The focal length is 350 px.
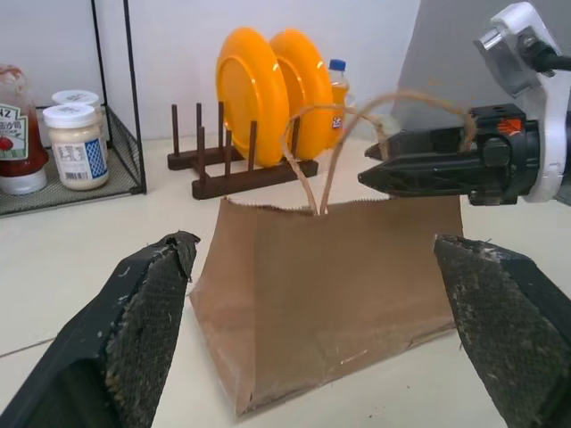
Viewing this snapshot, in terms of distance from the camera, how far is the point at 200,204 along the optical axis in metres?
0.458

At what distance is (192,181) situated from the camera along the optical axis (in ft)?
1.671

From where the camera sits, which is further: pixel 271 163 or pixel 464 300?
pixel 271 163

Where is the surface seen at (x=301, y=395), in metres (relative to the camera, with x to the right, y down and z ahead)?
(0.012, 0.126, 0.245)

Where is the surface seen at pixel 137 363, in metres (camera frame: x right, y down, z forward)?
(-0.028, 0.028, 0.066)

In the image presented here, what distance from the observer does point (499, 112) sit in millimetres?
214

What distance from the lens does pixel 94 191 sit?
0.457 m

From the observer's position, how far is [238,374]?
0.761 ft

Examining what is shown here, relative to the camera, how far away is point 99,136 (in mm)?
442

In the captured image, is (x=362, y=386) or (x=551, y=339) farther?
(x=362, y=386)

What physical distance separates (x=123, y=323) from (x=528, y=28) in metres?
0.230

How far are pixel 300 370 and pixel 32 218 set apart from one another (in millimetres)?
350

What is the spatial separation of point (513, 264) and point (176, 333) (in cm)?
8.0

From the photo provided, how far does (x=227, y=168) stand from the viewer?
47.6 centimetres

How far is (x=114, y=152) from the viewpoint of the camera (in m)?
0.551

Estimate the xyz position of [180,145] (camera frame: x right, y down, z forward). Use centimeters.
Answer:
(-17.6, -12.2, 60.0)

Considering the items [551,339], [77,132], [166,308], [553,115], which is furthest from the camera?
[77,132]

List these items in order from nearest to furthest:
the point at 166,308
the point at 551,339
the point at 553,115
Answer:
the point at 551,339 → the point at 166,308 → the point at 553,115

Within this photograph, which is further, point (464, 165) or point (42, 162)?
point (42, 162)

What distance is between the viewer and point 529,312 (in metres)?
0.064

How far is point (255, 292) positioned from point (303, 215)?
0.051 meters

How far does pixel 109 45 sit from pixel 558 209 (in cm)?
72.4
